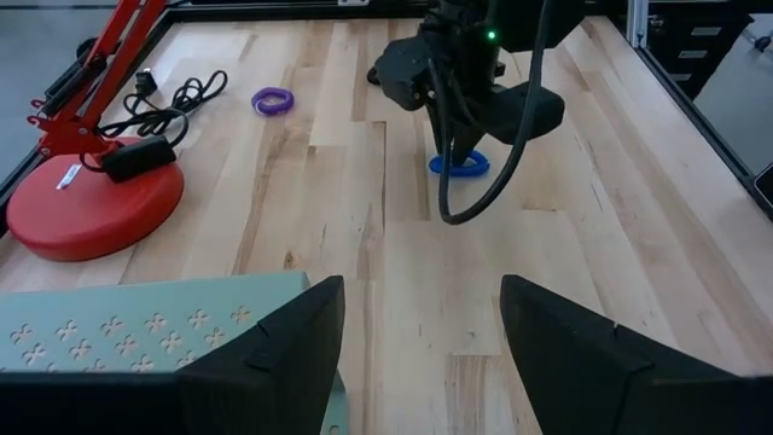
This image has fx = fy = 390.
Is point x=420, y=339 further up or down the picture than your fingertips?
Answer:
down
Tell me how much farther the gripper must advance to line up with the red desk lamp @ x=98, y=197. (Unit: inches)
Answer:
9.8 in
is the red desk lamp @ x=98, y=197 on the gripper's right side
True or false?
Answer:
false
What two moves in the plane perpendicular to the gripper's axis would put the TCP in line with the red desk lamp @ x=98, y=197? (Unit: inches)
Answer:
left: 11.1 in / down: 1.9 in
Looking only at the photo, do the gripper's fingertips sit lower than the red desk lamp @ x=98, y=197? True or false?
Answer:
true
